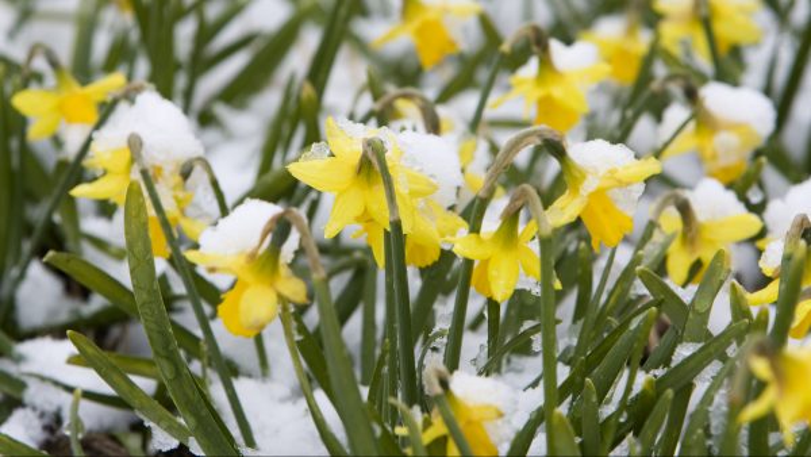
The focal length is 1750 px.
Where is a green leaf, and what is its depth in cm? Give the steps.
Pixel: (114, 292)
Opposite edges: (49, 252), (202, 354)
Size in pixels = √((202 - 49)² + (354 - 252)²) = 184 px
Real size ≈ 8.4 cm
Depth = focal length · real size / size in pixels = 1750 · 8.4 / 184 = 79.9 cm
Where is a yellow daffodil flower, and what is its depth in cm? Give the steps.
Pixel: (361, 183)
Opposite edges: (302, 158), (415, 206)
Size in pixels = √((415 - 302)² + (206 - 158)²) = 123 px
Real size ≈ 4.9 cm
Depth = focal length · real size / size in pixels = 1750 · 4.9 / 123 = 69.7 cm
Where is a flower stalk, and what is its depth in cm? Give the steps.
Pixel: (189, 288)
Opposite edges: (130, 134), (252, 445)
Size in pixels = √((252 - 130)² + (445 - 134)²) = 334 px
Real size ≈ 14.7 cm
Depth = focal length · real size / size in pixels = 1750 · 14.7 / 334 = 77.0 cm
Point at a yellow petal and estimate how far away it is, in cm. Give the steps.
Pixel: (325, 173)
Opposite edges: (287, 168), (354, 176)
Size in pixels = √((354 - 287)² + (176 - 168)²) = 67 px
Real size ≈ 2.7 cm
Depth = focal length · real size / size in pixels = 1750 · 2.7 / 67 = 70.5 cm
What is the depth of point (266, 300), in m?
0.67
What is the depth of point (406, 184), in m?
0.70
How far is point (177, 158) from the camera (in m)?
0.82
